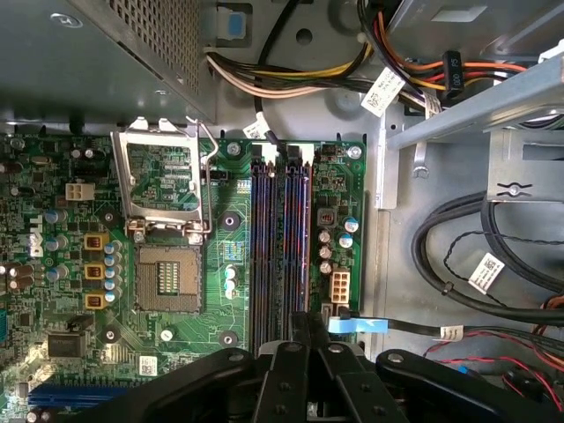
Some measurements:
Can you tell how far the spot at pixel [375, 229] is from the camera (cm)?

around 22.2 cm

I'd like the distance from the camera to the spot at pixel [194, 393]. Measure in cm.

around 8.9 cm

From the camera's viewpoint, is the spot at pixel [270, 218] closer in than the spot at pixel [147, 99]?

no

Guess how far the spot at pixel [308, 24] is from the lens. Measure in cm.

around 21.1 cm

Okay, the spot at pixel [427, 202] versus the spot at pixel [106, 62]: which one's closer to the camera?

the spot at pixel [106, 62]

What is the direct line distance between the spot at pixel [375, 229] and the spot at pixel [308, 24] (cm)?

around 13.3 cm

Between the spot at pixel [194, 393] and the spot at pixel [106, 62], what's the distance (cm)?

around 10.0 cm

